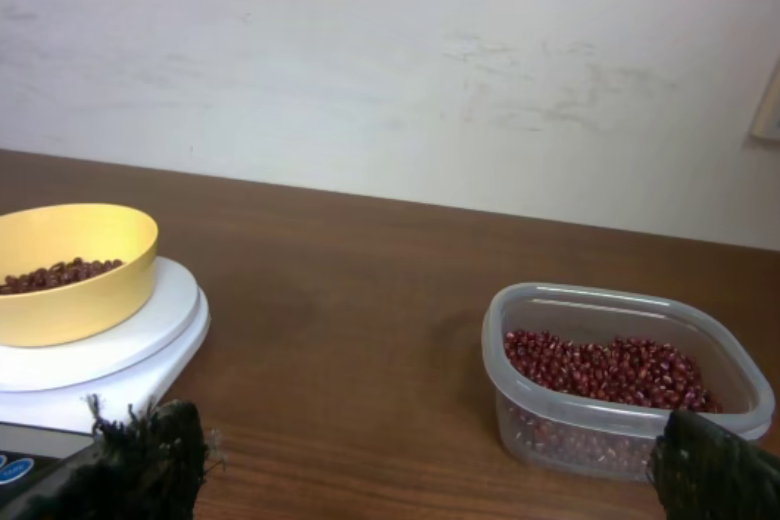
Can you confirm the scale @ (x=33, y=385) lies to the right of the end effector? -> No.
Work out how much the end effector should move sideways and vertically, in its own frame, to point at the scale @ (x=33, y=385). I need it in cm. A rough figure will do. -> To line the gripper up with the scale @ (x=33, y=385) in its own frame, it should move 23 centimetres left and 11 centimetres down.
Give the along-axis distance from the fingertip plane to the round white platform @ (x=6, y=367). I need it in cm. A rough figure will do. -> Roughly 15 centimetres ahead of the tips.
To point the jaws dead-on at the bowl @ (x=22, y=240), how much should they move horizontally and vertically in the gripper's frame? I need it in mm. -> Aligning the claw with the bowl @ (x=22, y=240) in gripper coordinates takes 290 millimetres left and 57 millimetres down.
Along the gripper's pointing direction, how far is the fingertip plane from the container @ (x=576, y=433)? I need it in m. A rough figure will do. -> 0.12 metres or so.
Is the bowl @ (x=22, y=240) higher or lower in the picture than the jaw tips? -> In the picture, the bowl @ (x=22, y=240) appears higher than the jaw tips.
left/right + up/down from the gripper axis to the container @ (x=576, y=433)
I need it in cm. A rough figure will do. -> Move the gripper 8 centimetres right and 13 centimetres down.
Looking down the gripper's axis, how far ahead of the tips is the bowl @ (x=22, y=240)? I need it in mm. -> 230 millimetres or so.
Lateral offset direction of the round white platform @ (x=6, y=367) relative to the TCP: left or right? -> My answer: left.
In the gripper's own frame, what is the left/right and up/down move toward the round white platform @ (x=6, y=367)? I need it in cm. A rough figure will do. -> Shift 25 centimetres left and 10 centimetres down.
